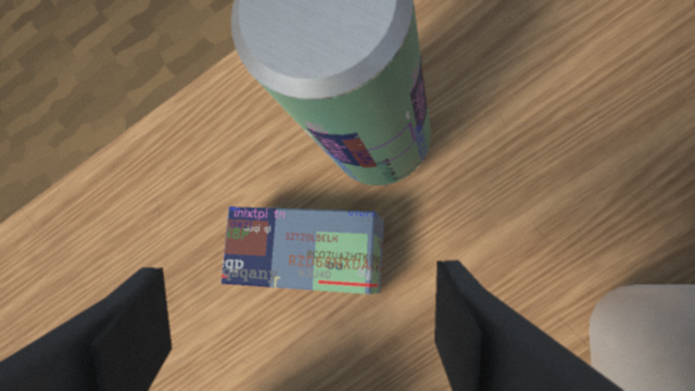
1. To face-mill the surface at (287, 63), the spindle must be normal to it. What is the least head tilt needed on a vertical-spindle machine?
0°
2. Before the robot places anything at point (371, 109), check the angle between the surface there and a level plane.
90°
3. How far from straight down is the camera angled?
15°
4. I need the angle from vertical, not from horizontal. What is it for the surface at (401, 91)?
0°
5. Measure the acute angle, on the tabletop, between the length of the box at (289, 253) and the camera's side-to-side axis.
4°
